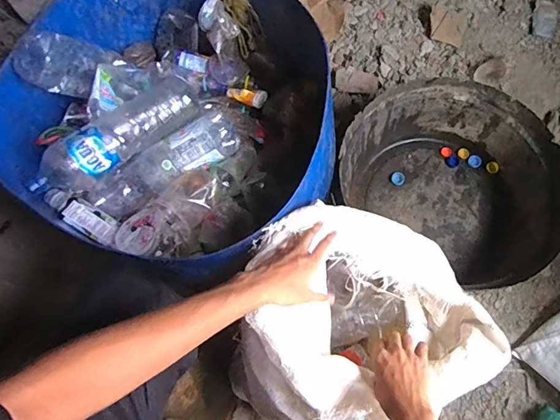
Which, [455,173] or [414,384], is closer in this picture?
[414,384]

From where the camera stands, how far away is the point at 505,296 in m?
0.943

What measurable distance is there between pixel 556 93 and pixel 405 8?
519mm

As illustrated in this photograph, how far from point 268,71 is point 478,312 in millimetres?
672

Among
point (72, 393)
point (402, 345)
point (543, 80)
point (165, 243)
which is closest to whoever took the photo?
point (72, 393)

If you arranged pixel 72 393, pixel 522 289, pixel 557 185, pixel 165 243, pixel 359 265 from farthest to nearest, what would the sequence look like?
pixel 522 289 → pixel 557 185 → pixel 165 243 → pixel 359 265 → pixel 72 393

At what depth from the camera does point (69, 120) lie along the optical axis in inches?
34.40

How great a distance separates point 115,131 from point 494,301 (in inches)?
35.95

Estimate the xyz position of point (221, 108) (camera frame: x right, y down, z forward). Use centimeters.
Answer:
(-11.4, -20.5, 84.9)

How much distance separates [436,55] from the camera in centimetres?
114.5

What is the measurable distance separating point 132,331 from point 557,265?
0.981 metres

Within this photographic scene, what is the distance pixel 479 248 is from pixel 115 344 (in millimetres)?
866

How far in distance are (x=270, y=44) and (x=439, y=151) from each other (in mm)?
510

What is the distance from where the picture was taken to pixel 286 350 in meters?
0.557

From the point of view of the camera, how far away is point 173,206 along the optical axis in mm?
720

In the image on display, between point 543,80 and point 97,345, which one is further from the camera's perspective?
point 543,80

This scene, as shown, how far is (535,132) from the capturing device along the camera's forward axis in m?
0.867

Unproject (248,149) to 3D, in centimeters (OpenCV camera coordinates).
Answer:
(-5.7, -11.5, 79.4)

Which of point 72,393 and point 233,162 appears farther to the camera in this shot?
point 233,162

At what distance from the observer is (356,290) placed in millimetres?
641

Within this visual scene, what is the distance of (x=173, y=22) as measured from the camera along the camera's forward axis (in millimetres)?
905

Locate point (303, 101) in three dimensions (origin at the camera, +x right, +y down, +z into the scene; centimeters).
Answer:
(4.9, -21.4, 80.3)

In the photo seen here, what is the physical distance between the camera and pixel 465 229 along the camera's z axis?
3.220ft
